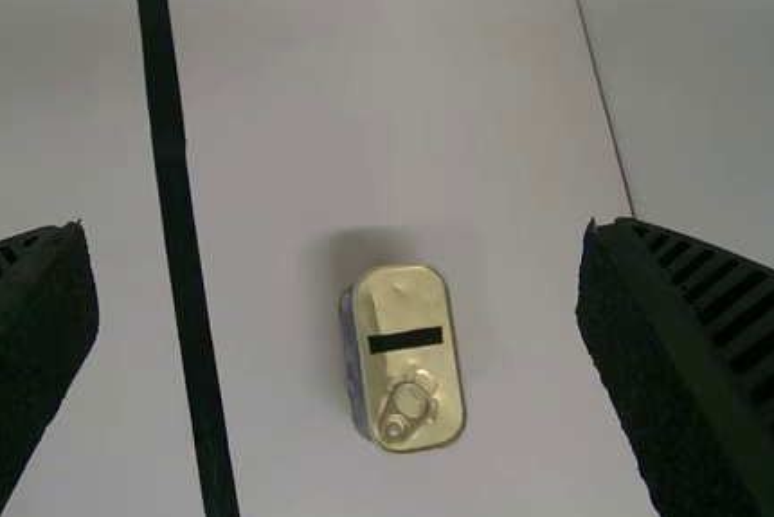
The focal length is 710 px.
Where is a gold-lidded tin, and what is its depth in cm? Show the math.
Pixel: (405, 390)
Endpoints: (387, 267), (413, 451)
Size in the image = √((413 − 387)² + (451 − 267)²) = 186 px
Physical size ≈ 9.9 cm
Distance = focal length × physical size / size in the image = 710 × 9.9 / 186 = 37.8 cm
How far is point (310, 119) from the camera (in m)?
0.46
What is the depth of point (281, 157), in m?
0.44
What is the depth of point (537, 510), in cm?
43.4
